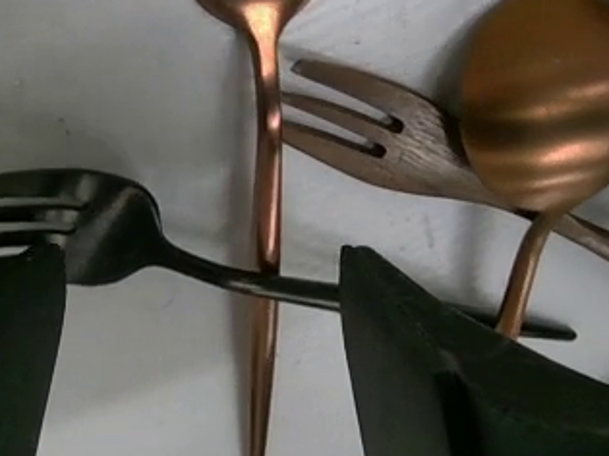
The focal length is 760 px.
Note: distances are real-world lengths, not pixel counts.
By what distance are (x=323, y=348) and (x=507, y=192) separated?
0.226 ft

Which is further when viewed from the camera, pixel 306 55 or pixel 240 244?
pixel 240 244

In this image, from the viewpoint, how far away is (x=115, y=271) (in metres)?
0.163

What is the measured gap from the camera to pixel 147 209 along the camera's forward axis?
15.8 centimetres

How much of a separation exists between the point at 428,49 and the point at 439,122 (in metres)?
0.018

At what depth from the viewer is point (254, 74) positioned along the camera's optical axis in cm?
15.1

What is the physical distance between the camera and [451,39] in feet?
0.547

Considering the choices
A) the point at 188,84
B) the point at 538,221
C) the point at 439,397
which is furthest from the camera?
the point at 538,221

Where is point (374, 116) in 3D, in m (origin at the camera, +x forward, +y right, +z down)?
(0.172, 0.015, -0.025)

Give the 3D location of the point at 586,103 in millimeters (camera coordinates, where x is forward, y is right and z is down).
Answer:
(173, 62, -28)

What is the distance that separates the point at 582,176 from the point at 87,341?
122 mm

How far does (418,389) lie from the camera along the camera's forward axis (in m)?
0.091

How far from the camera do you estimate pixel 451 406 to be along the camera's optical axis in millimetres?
78

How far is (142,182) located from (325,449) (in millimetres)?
128

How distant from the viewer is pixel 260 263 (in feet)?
0.583

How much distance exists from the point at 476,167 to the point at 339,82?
0.041 meters

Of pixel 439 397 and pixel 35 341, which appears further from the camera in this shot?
pixel 35 341

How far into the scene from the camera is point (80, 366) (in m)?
0.184

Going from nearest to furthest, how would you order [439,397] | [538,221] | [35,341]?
[439,397] → [35,341] → [538,221]

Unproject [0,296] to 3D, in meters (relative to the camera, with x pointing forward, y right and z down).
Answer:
(0.109, -0.045, 0.010)

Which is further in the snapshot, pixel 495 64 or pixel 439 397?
pixel 495 64

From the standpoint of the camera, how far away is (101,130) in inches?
5.77

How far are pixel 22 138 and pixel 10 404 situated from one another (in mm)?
54
